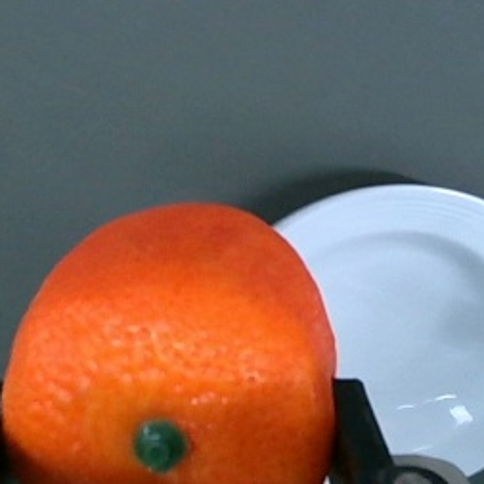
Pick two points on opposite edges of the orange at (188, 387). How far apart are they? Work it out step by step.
Physical size ≈ 5.9 cm
Edges: (4, 387), (330, 387)
Size in pixels = 330 - 4 = 326 px
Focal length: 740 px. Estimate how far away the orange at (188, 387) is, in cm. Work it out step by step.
Distance = focal length * physical size / size in pixels = 740 * 5.9 / 326 = 13.4 cm
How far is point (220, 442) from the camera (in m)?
0.124
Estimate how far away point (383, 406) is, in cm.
47.9
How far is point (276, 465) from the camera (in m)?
0.127
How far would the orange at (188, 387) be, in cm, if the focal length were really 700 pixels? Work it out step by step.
Distance = focal length * physical size / size in pixels = 700 * 5.9 / 326 = 12.7 cm
